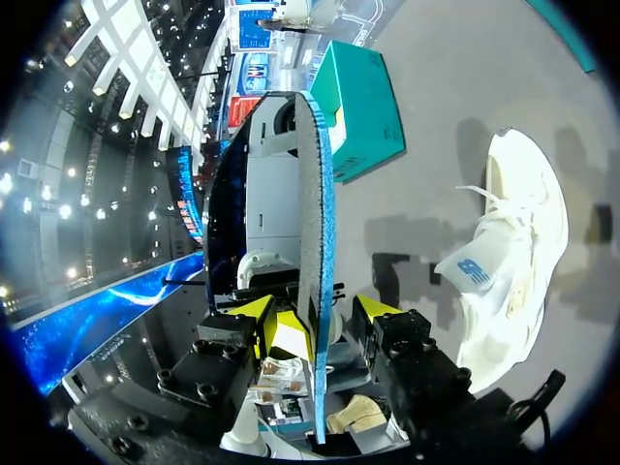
**The spot at (466, 227) or the spot at (410, 108), which one's closer? Tell me briefly.**
Going with the spot at (466, 227).

**The spot at (237, 141) or the spot at (171, 204), which one's closer? Tell me briefly.**
Going with the spot at (237, 141).

**Guess how far the spot at (188, 232) is from the lens. Give it in m. Tell me briefly.**
It's about 5.32 m away.

**Is the spot at (160, 330) at less than 7.7 m from the camera?**
yep

**Depth reading at the spot at (207, 139)? Give it in m. Tell me briefly.**
Depth: 5.98 m.

**Straight-line distance, the spot at (160, 330) to the spot at (207, 139)? Give it in m. Tell me briefly.**
About 6.69 m, straight-line.

**How far is the spot at (466, 227) away from the spot at (410, 108)? Give it in m. Tell me briefly.**
Roughly 0.26 m in a straight line.

